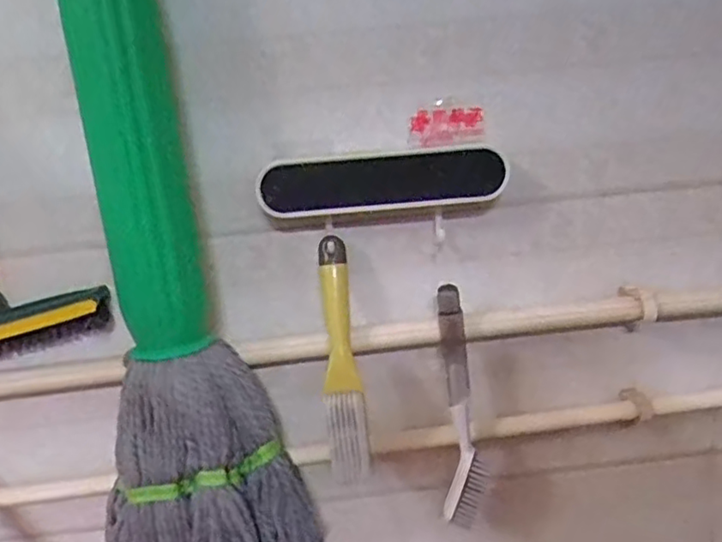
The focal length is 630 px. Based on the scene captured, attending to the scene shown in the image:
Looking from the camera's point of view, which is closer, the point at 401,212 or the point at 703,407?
the point at 401,212

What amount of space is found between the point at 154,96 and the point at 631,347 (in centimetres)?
52.7

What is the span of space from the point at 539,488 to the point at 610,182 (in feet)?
1.111

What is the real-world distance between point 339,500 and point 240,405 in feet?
0.673

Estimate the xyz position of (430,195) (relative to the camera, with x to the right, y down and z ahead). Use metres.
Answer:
(0.063, -0.068, 0.578)

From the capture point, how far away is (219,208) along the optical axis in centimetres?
60.4

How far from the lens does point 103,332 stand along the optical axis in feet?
2.011

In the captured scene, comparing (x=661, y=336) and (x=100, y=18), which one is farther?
(x=661, y=336)

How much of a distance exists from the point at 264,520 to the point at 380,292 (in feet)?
0.776

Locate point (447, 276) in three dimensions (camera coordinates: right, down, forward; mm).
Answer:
(86, 6, 630)

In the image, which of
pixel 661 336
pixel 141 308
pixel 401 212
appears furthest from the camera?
pixel 661 336

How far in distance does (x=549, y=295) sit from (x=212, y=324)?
0.341m

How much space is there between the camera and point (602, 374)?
0.672m

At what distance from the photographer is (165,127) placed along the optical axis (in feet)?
1.672

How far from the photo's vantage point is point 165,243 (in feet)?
1.694

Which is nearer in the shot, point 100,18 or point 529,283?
point 100,18

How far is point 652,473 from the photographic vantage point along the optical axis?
0.707 meters

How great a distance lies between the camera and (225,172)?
598 mm

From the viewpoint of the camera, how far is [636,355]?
670mm

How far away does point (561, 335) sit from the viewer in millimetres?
665

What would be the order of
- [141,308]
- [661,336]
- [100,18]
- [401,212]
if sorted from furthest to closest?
1. [661,336]
2. [401,212]
3. [141,308]
4. [100,18]

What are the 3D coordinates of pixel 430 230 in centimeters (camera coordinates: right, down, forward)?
(6.7, -3.9, 60.6)

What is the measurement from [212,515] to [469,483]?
0.250 m
